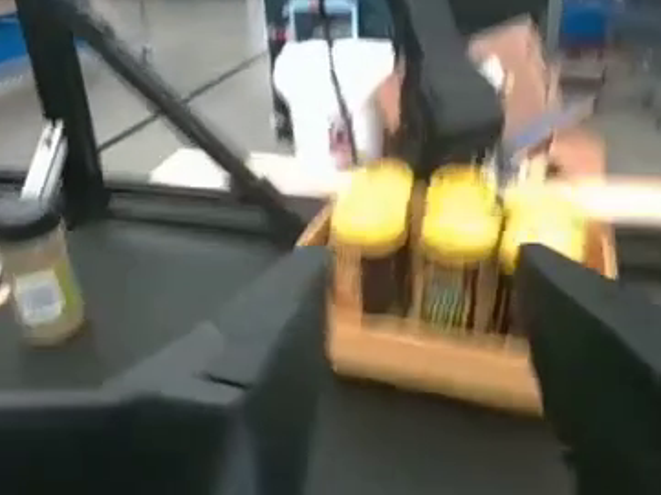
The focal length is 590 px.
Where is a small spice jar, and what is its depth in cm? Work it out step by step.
Location: (368, 219)
Edges: (330, 234), (406, 238)
Apparent size = √((406 − 330)² + (238 − 234)²) = 76 px
True size ≈ 4.9 cm
Depth = focal length × true size / apparent size = 590 × 4.9 / 76 = 38.0 cm
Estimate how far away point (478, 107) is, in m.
0.48
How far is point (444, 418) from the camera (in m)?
0.36
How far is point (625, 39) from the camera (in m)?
3.34
